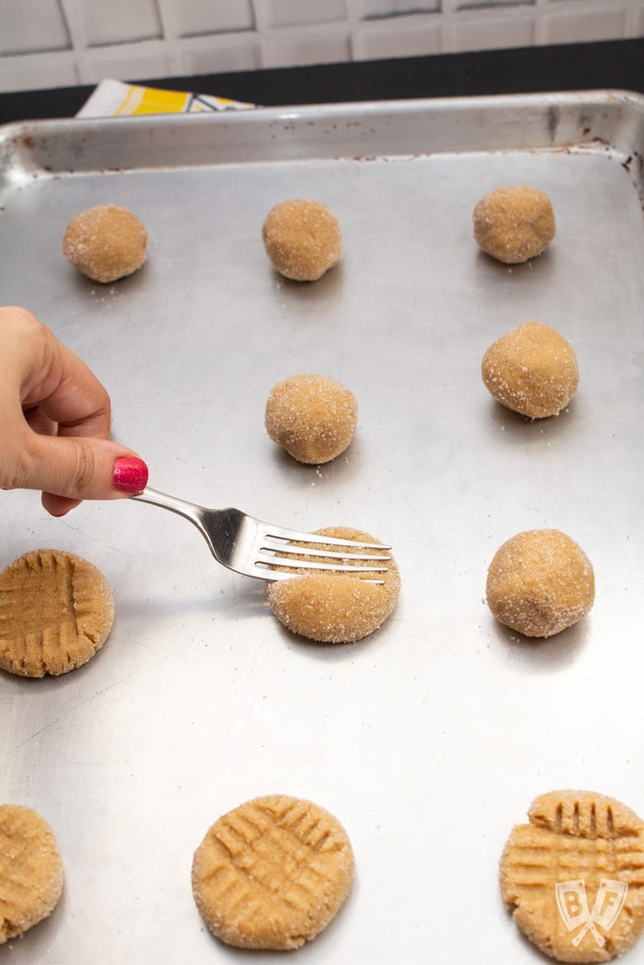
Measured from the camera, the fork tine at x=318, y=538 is 512 mm away.
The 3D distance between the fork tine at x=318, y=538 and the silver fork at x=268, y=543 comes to 18 mm.
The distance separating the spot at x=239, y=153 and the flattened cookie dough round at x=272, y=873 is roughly 349 mm.
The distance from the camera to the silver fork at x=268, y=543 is 515 mm.
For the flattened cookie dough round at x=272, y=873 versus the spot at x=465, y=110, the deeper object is the spot at x=465, y=110.
